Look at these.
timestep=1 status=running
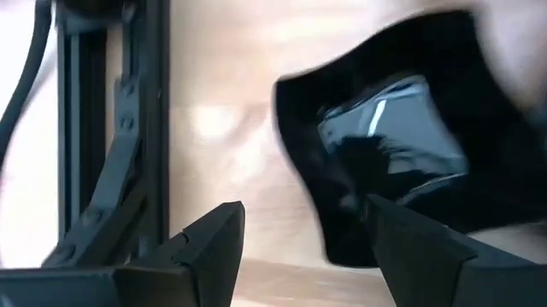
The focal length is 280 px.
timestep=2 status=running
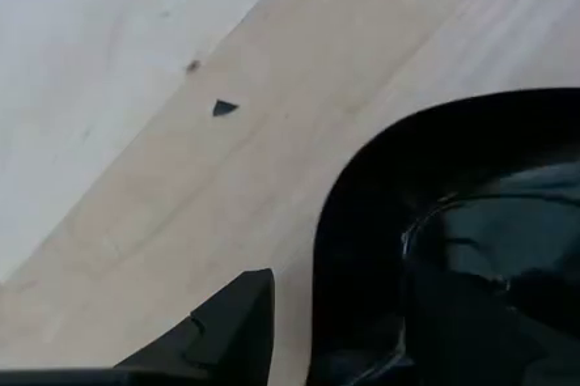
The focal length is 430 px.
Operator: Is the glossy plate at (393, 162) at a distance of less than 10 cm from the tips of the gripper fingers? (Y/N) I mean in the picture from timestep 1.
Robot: Y
